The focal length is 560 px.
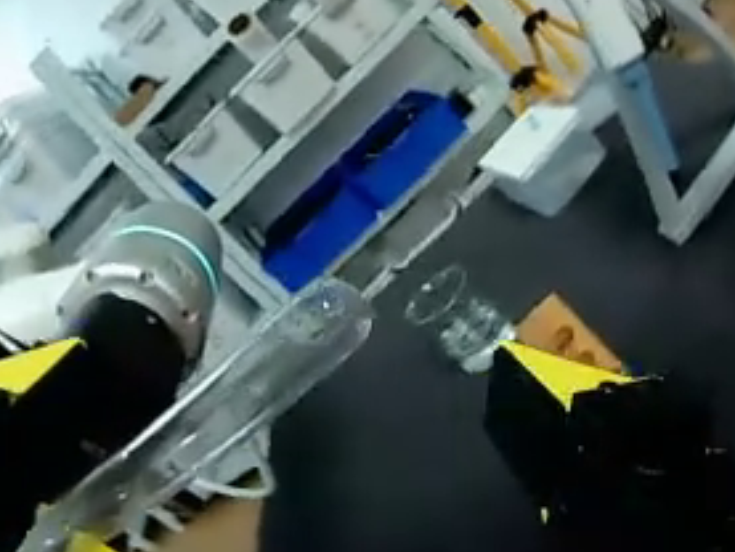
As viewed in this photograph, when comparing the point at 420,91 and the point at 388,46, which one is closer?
the point at 388,46

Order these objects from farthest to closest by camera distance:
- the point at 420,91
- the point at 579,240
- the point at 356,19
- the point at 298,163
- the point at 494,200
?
the point at 298,163 > the point at 420,91 > the point at 356,19 > the point at 494,200 > the point at 579,240

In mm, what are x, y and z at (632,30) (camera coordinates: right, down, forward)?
(165, -136, 286)

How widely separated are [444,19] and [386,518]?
7.067 feet

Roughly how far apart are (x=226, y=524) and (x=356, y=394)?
184.8cm

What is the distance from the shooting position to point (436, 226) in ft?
6.77

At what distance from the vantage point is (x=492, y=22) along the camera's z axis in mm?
2216

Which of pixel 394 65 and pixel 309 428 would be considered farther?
pixel 394 65

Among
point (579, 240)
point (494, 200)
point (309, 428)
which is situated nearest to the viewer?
point (579, 240)

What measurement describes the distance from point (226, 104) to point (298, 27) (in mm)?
376

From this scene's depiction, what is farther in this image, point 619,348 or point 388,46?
point 388,46

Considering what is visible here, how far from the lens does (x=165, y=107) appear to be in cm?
190.5

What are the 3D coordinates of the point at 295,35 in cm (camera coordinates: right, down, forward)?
(-22.2, -76.4, 166.2)

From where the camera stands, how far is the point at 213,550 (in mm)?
2043

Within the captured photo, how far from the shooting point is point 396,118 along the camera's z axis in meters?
2.21

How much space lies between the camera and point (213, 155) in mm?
1849

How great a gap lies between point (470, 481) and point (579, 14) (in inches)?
13.06

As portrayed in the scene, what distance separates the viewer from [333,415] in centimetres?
64.8

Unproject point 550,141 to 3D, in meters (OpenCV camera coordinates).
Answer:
(0.198, -0.134, 0.565)

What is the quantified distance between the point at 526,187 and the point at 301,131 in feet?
4.47

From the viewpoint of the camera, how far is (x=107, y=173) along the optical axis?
2.20m

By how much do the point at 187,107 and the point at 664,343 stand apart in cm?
215.1

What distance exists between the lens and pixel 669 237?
40.7cm
